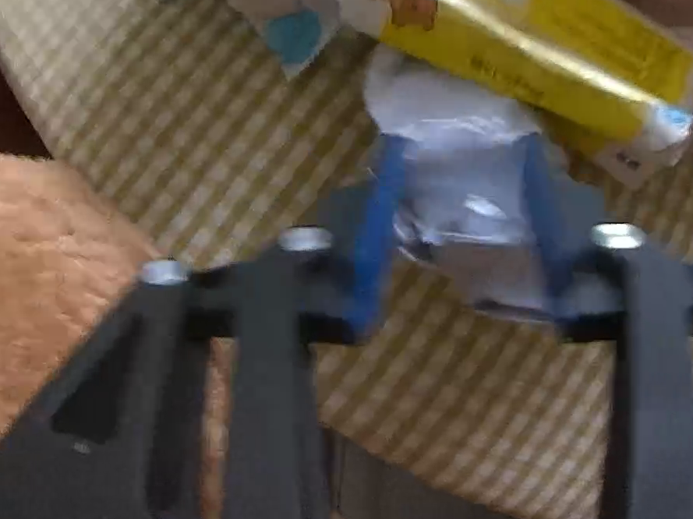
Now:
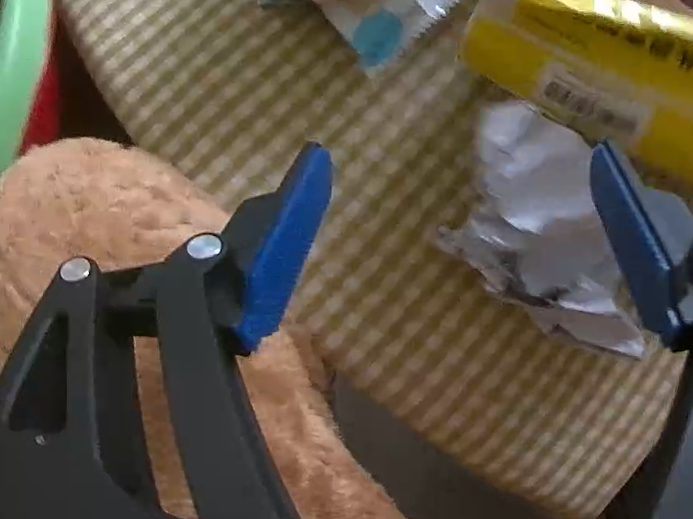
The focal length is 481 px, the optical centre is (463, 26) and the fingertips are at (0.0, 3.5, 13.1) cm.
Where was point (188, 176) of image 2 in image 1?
[94, 184]
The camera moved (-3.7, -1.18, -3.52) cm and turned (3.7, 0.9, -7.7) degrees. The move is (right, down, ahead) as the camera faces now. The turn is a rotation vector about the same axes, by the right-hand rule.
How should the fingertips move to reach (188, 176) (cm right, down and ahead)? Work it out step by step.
Same point in image 1: (94, 184)
Lens distortion: too large to triangulate
Estimated depth ≈ 16.7 cm
Right of the camera ≈ -11.3 cm
Down from the camera ≈ 6.2 cm
From the fingertips = (right, down, depth) - fingertips = (-11.3, 6.2, 16.7) - (0.0, 3.5, 13.1) = (-11.3, 2.7, 3.6) cm
Would closing now pinch that exact spot? no
